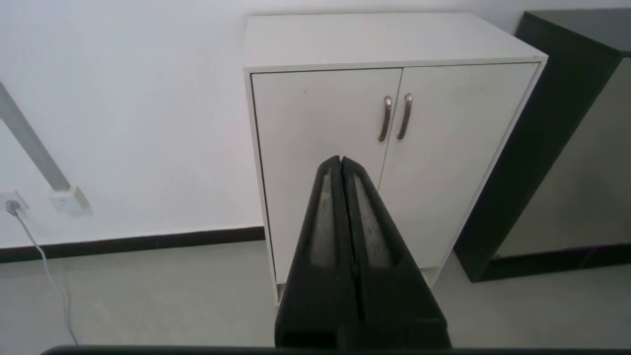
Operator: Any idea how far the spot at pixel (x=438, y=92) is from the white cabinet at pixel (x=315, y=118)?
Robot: 21.2 centimeters.
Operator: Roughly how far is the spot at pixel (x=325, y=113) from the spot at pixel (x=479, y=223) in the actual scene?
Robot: 70.6 centimeters.
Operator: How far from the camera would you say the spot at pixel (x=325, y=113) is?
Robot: 53.1 centimeters.
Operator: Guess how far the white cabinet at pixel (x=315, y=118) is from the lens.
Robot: 53.4 centimeters.
